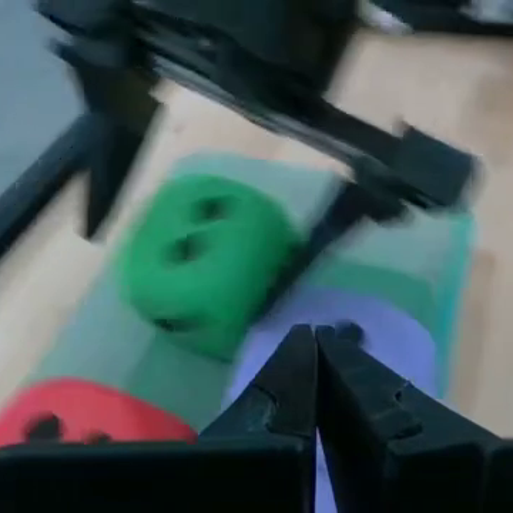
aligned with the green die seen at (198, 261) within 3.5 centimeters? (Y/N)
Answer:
N
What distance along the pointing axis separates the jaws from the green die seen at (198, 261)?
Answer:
about 9.9 centimeters
